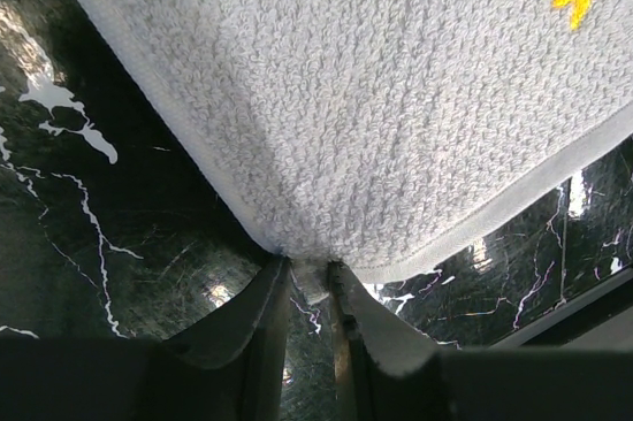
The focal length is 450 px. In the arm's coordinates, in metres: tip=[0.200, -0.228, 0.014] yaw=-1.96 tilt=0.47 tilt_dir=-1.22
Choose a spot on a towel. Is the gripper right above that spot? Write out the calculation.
Towel: pixel (376, 94)
Where the gripper would land: (307, 272)
Error right in the picture: about 0.019 m
Error up in the picture: about 0.060 m
Picture right, in the arm's axes = (cos(yaw), sin(yaw)) = (cos(-1.96), sin(-1.96)) = (-0.379, -0.925)
Picture up, in the arm's axes = (-sin(yaw), cos(yaw)) = (0.925, -0.379)
Move = error right * picture right + error up * picture up = 0.019 * (-0.379, -0.925) + 0.060 * (0.925, -0.379) = (0.048, -0.040) m
Goal = tip + move = (0.200, -0.228) + (0.048, -0.040) = (0.248, -0.268) m
Length of the move = sqrt(0.048^2 + (-0.040)^2) = 0.062 m
Lined up (within 0.02 m)? 0.062 >= 0.02, so no
